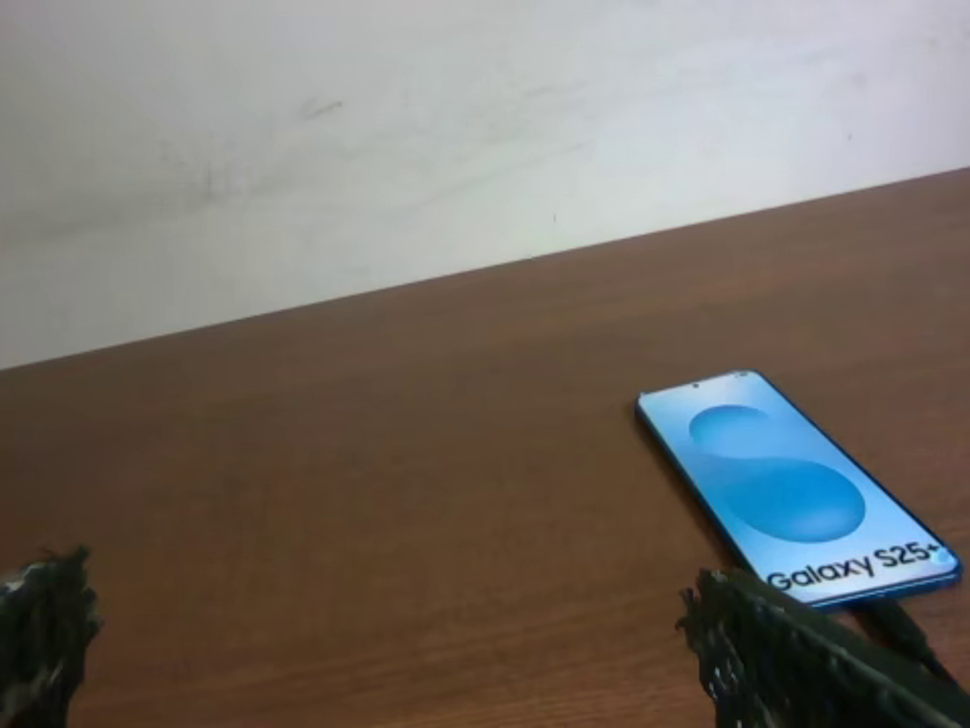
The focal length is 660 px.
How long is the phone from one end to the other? 0.153m.
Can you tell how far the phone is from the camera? 0.278m.
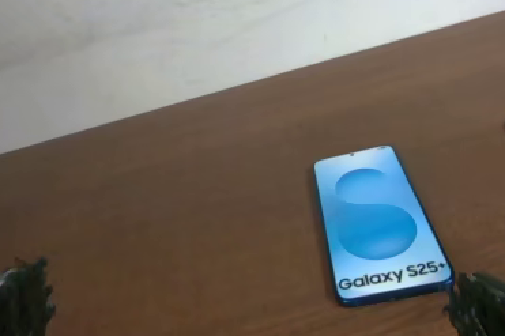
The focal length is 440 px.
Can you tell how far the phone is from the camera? 0.297m.
